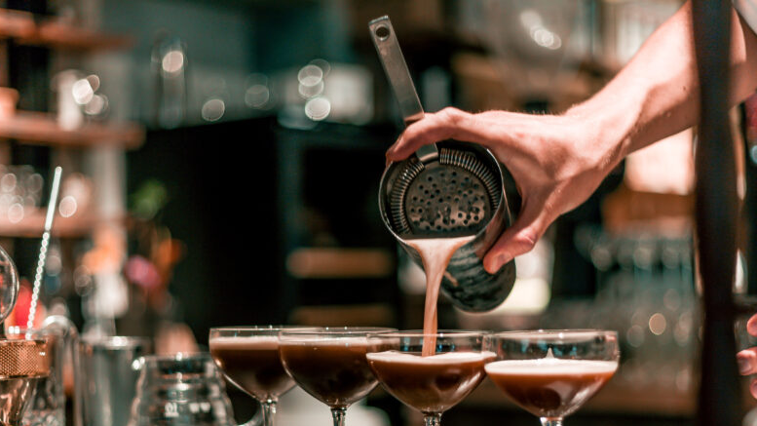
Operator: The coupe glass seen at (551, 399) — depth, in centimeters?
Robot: 110.5 centimeters
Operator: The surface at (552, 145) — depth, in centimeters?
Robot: 127.8 centimeters
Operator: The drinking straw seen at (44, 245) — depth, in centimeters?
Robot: 136.0 centimeters
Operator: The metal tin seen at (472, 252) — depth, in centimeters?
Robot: 123.7 centimeters
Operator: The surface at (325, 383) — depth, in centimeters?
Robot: 121.7 centimeters
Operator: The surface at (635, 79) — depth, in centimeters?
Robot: 133.2 centimeters
